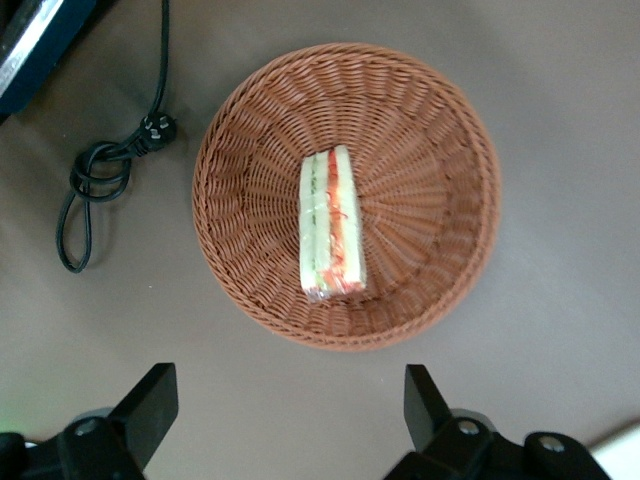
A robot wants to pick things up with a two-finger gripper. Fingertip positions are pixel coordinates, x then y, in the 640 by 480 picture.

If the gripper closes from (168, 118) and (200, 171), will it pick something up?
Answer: No

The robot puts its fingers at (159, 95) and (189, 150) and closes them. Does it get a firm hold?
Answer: No

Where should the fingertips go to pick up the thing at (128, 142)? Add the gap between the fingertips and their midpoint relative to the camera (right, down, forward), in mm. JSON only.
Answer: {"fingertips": [[114, 127], [146, 170]], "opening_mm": 57, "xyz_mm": [-215, -107, 431]}

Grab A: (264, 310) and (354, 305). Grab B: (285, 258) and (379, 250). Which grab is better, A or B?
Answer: B

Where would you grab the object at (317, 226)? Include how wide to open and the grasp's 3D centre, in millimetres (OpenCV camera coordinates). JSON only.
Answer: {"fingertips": [[294, 245], [369, 242]], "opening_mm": 65, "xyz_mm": [7, -1, 337]}

